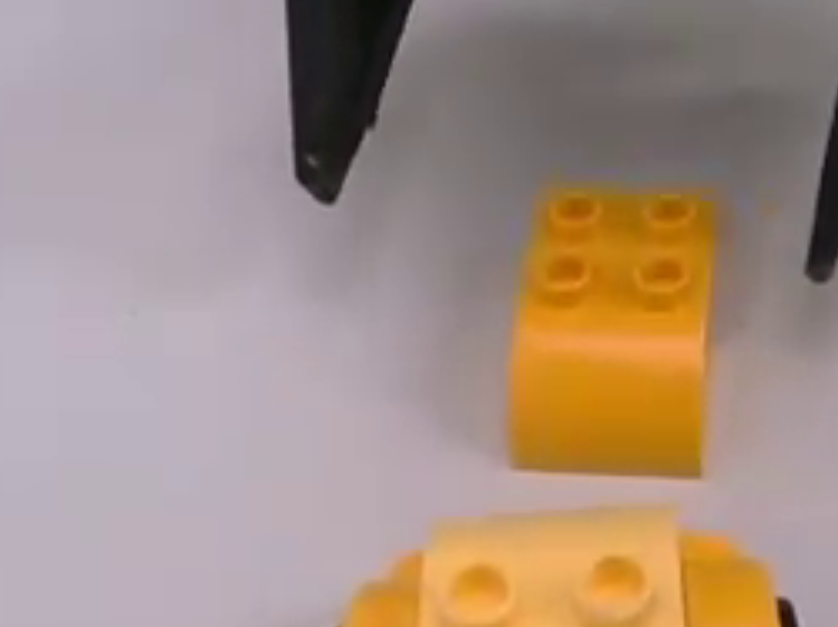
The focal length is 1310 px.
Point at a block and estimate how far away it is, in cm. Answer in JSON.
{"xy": [608, 360], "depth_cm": 21.1}
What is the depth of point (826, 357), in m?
0.234
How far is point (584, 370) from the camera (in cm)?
21.1
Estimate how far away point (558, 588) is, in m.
0.157
